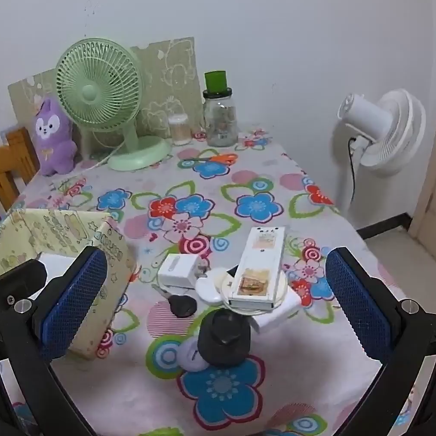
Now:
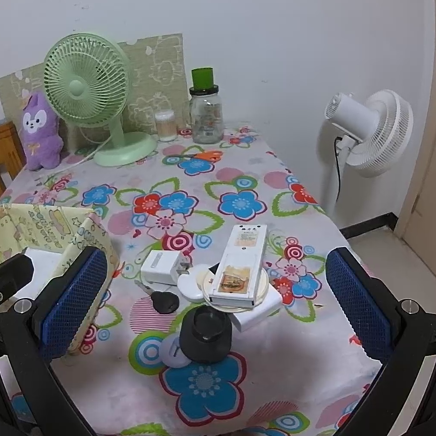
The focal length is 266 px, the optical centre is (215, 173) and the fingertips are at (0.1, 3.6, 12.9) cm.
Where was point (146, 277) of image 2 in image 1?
[163, 280]
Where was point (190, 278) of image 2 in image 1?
[208, 282]
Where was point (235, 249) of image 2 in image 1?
[254, 252]
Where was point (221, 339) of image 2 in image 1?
[239, 342]
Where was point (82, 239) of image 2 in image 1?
[99, 243]
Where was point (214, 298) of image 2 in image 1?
[233, 301]
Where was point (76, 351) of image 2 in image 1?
[92, 355]
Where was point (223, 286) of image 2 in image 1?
[242, 288]
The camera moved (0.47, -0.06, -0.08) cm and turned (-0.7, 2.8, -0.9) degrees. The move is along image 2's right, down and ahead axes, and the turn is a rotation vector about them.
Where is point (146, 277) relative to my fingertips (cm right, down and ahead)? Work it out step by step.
In image 1: (163, 280)
Lens distortion: too large to triangulate
Depth ≈ 31.4 cm
Right of the camera ≈ -8.9 cm
Down from the camera ≈ 13.3 cm
Offset = (right, down, depth) - fingertips = (-8.9, 13.3, 31.4) - (0.1, 3.6, 12.9) = (-9.0, 9.7, 18.5) cm
Between the fingers? no
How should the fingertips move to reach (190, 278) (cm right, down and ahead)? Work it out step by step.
In image 1: (208, 282)
Lens distortion: small
Without the rotation = (208, 282) rotated by (0.7, -2.8, 0.9) degrees = (193, 278)
Shift in x = 193 - 190 = 3 px, too small to triangulate
Depth ≈ 29.9 cm
Right of the camera ≈ -3.0 cm
Down from the camera ≈ 12.6 cm
Offset = (right, down, depth) - fingertips = (-3.0, 12.6, 29.9) - (0.1, 3.6, 12.9) = (-3.1, 9.0, 17.0) cm
Between the fingers? no
